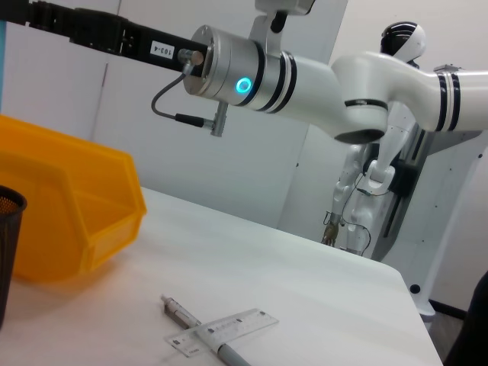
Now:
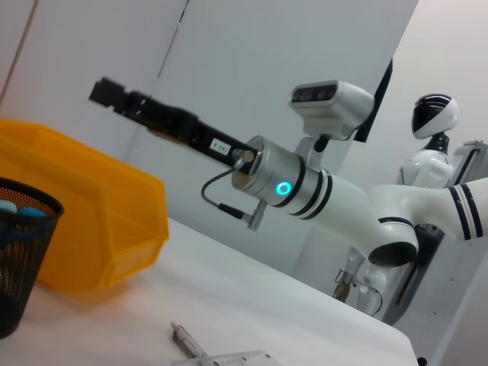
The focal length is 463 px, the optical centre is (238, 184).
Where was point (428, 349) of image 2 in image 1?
[419, 277]
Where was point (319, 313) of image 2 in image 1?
[310, 261]
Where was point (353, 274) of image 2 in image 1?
[340, 214]
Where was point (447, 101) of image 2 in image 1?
[413, 28]
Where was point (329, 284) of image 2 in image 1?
[318, 228]
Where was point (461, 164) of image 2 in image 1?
hidden
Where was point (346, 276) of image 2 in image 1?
[333, 217]
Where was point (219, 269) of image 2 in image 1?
[204, 233]
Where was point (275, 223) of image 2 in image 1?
[255, 178]
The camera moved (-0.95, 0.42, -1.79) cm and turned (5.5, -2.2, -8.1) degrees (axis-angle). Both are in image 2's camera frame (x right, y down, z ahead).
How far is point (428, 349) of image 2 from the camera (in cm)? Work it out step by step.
Match in image 1: (419, 277)
Lens distortion: small
With the camera's turn undone = (419, 277) rotated by (-5.5, 2.2, 8.1) degrees = (426, 353)
Parallax in y = 353 - 349 = 4 px, too small to triangulate
Estimated depth ~ 195.5 cm
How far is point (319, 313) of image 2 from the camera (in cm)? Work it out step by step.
Match in image 1: (310, 261)
Lens distortion: small
With the camera's turn undone = (310, 261) rotated by (-5.5, 2.2, 8.1) degrees = (315, 319)
Parallax in y = 319 - 313 = 6 px, too small to triangulate
Estimated depth ~ 71.2 cm
